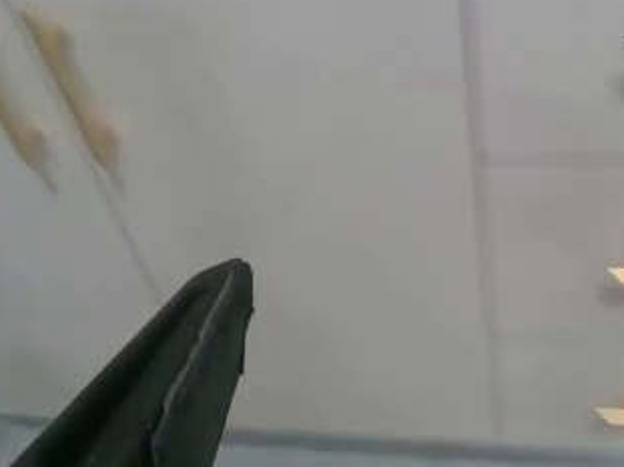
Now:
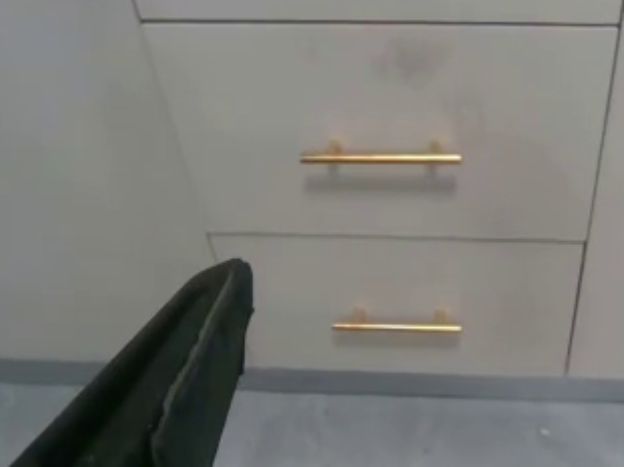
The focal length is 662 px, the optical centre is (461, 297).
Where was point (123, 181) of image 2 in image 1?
[425, 289]
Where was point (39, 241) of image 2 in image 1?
[331, 336]
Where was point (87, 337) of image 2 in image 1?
[350, 415]
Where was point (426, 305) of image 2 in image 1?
out of view
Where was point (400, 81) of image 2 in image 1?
out of view
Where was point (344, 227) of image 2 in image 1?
out of view
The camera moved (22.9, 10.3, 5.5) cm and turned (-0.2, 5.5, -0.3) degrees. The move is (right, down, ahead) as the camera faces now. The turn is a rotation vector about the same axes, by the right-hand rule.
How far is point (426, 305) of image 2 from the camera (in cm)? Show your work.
In image 1: out of view, so can't triangulate
Depth by eye ~ 73.4 cm
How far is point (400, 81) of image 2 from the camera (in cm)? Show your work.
In image 1: out of view, so can't triangulate
Depth by eye ~ 56.1 cm
